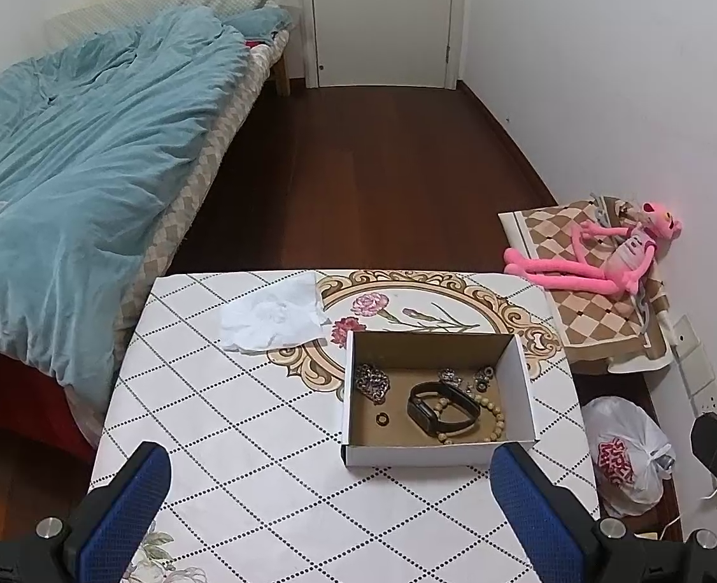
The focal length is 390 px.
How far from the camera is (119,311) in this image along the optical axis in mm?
478

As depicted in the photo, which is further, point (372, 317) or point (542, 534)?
point (372, 317)

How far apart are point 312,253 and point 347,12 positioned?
162.9 centimetres

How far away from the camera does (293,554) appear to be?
0.993 ft

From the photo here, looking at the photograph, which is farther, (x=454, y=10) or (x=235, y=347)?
(x=454, y=10)

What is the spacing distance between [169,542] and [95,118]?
91.7 centimetres

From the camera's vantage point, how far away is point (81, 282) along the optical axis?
0.39m

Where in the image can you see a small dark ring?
[381, 419]

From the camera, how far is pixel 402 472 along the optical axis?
361mm

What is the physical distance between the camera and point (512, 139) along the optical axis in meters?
1.64

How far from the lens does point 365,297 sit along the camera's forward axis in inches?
20.06

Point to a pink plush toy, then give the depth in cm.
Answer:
(606, 262), 85.9 cm

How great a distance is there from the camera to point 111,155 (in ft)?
1.77

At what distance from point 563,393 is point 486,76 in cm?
193.9

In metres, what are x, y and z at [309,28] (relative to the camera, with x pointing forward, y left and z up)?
(1.901, 0.250, 1.544)

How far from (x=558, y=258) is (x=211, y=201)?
1.19 m

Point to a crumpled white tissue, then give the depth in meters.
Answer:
[272, 316], 0.477 meters

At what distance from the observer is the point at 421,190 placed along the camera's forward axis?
144.7 cm

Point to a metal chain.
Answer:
(374, 381)

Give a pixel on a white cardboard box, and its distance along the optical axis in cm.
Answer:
(517,373), 37.3 cm

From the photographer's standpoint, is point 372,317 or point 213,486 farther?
point 372,317

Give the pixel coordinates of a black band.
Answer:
(437,411)

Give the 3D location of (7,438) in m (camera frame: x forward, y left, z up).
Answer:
(0.746, 1.038, -0.409)
